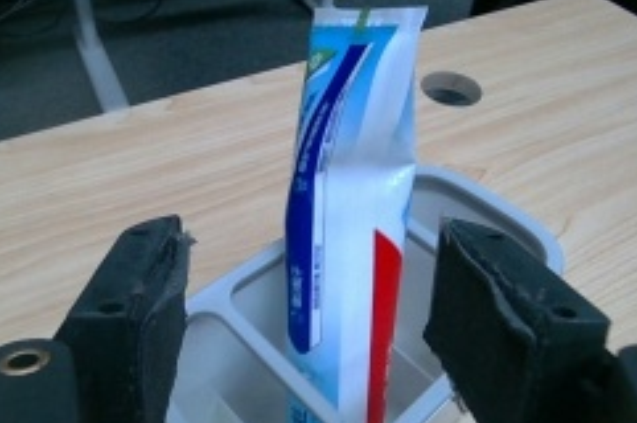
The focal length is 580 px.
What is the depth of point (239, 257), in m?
0.348
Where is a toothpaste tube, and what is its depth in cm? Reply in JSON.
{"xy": [352, 170], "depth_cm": 18.6}
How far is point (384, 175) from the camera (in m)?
0.191
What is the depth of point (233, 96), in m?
0.453
